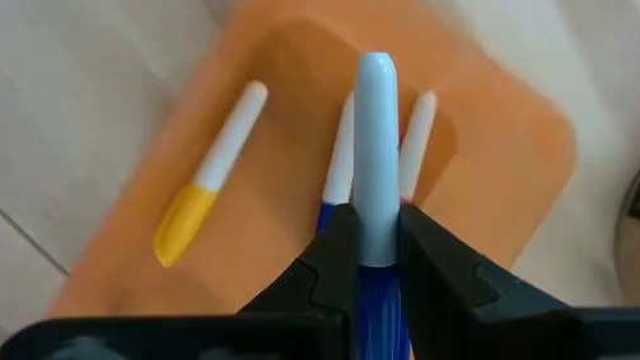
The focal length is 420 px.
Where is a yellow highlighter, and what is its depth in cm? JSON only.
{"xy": [190, 206], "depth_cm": 18.0}
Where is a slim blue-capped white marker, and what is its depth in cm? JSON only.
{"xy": [382, 324], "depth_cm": 10.0}
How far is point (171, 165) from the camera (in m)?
0.187
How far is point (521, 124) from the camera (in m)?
0.222
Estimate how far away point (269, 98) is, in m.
0.192
